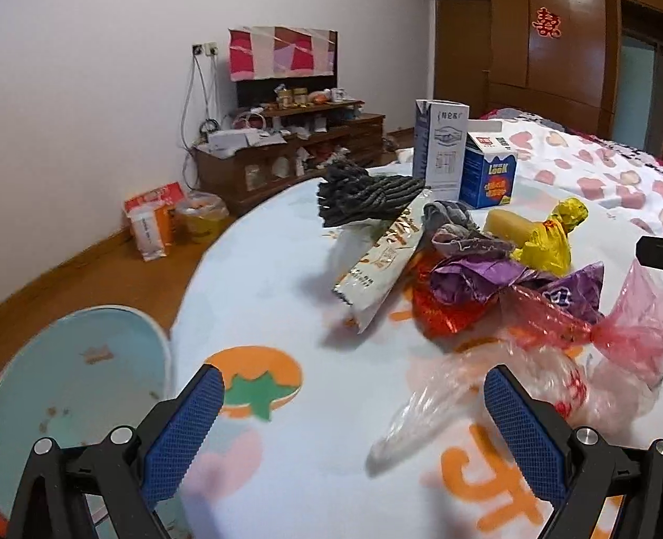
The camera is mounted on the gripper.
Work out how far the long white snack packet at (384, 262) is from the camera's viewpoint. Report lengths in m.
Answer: 0.22 metres
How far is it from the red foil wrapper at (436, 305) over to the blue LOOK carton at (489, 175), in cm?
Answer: 25 centimetres
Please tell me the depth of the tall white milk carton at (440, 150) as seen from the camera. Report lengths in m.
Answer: 0.35 metres
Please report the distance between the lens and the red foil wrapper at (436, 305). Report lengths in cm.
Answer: 21 centimetres
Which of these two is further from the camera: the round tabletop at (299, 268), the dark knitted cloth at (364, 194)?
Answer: The round tabletop
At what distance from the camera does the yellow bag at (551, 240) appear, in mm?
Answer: 237 millimetres
